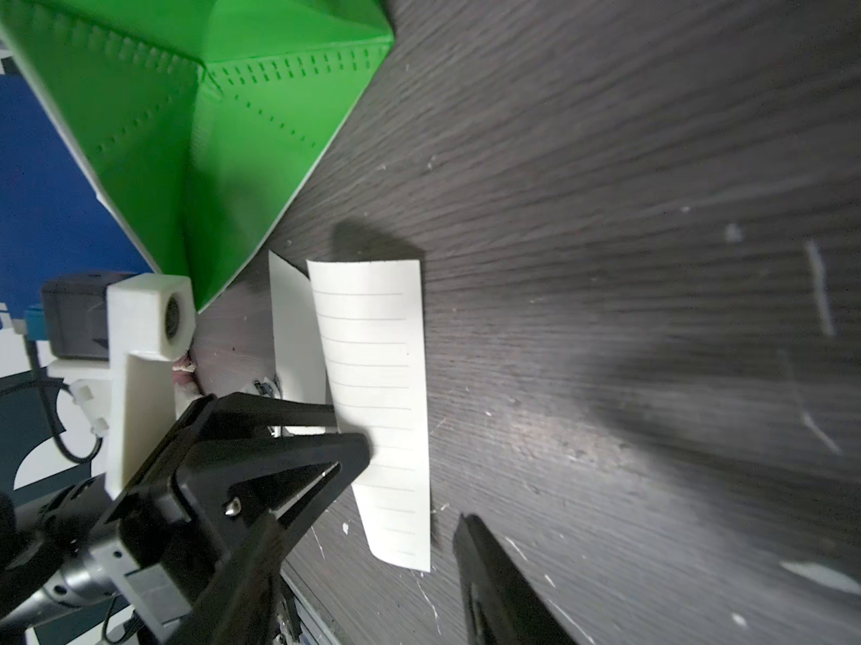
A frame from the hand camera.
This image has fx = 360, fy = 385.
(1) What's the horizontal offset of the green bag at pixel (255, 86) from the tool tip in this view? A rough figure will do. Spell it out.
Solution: left by five centimetres
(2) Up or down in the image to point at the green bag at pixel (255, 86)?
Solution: up
